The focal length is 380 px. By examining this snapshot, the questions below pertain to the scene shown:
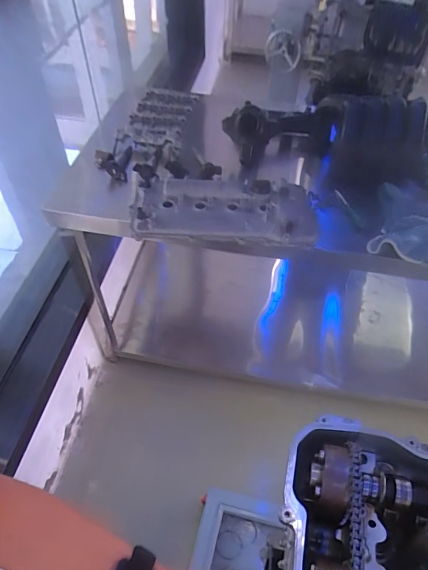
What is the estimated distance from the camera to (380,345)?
5.343 feet

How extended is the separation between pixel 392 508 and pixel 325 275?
60.93 inches

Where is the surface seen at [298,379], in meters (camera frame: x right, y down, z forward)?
(0.340, 0.390, 1.497)

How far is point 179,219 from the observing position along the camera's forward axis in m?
1.078

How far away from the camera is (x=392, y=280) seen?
1.714 m

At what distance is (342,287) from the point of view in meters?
1.814

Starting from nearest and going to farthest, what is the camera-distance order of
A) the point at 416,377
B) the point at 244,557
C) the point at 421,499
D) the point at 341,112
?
the point at 421,499, the point at 244,557, the point at 341,112, the point at 416,377

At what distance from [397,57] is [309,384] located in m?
1.507

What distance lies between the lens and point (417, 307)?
1707 mm

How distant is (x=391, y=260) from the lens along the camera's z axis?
3.359 feet

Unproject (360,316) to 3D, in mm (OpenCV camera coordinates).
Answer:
(660, 158, 1731)

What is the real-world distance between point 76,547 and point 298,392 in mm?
1314

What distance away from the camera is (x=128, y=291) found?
1.718 metres

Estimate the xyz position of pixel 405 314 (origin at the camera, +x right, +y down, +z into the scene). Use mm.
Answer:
(804, 141, 1620)

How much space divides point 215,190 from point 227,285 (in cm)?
82.0

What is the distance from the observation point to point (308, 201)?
1.081m

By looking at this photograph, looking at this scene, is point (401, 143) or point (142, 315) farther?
point (142, 315)

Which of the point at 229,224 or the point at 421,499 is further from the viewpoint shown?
the point at 229,224

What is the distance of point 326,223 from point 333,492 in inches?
34.25

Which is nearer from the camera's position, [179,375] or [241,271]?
[179,375]

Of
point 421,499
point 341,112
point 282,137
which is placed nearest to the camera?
point 421,499

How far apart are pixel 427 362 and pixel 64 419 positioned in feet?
4.987

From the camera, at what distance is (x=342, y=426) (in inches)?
17.28
